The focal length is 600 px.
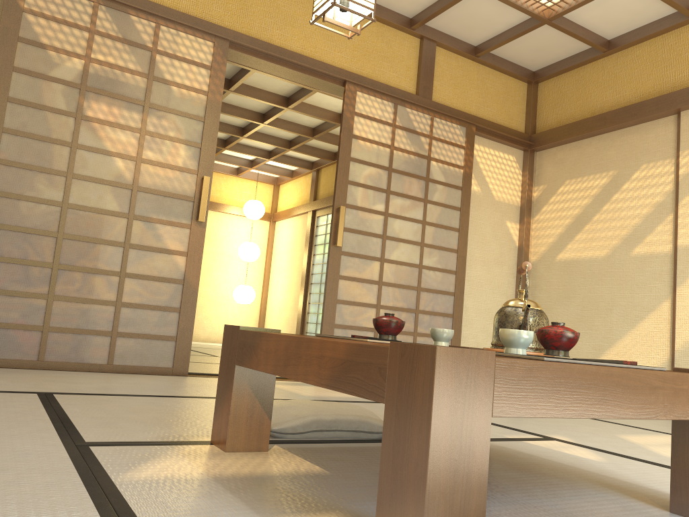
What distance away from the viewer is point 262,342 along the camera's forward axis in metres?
1.55

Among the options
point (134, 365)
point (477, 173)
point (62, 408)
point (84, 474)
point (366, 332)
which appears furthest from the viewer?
point (477, 173)

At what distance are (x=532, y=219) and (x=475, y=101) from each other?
3.96ft

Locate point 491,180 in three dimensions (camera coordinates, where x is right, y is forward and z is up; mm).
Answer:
(1331, 5403, 704)

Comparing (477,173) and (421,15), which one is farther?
(477,173)

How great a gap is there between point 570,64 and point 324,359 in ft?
16.2

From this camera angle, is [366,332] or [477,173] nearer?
[366,332]

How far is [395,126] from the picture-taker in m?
4.75

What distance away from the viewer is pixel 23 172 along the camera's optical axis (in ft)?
11.1

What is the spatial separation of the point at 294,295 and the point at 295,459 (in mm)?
7975

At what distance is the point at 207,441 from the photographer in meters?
1.77

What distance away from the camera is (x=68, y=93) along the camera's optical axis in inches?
139

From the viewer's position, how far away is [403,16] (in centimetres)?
491

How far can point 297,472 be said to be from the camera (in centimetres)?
150

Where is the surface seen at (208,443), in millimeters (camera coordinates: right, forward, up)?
(-401, 1757, -544)

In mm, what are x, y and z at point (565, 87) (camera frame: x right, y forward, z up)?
(2004, 5410, 1547)

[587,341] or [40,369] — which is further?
[587,341]

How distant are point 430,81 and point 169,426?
12.8 ft

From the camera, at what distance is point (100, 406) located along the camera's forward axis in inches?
88.0

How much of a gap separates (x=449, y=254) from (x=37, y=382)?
3.24 metres

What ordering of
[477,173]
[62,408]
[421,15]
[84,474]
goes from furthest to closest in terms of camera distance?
[477,173] → [421,15] → [62,408] → [84,474]

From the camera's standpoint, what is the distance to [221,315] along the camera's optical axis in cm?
1014

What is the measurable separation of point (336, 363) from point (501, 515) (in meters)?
0.50
